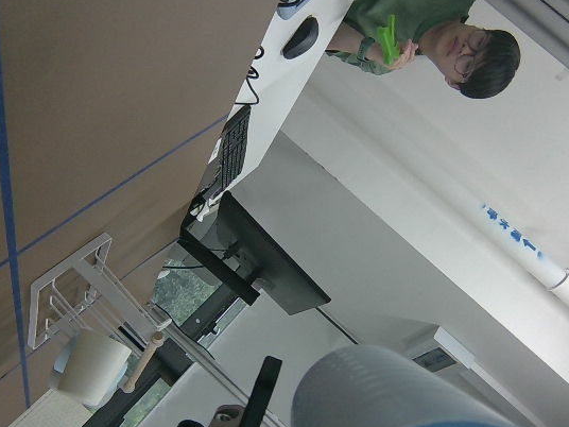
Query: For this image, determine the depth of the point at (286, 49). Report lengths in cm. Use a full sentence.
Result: The camera's distance to the point at (286, 49) comes out to 112.7 cm.
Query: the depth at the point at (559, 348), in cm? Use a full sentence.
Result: The z-distance from the camera to the point at (559, 348) is 241.4 cm.
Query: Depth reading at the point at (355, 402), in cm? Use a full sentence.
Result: In camera coordinates, the point at (355, 402) has a depth of 18.9 cm.
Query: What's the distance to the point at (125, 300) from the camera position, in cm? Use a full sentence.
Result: Relative to the camera, the point at (125, 300) sits at a depth of 67.0 cm.
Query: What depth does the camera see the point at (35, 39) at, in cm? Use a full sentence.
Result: Relative to the camera, the point at (35, 39) sits at a depth of 34.0 cm.
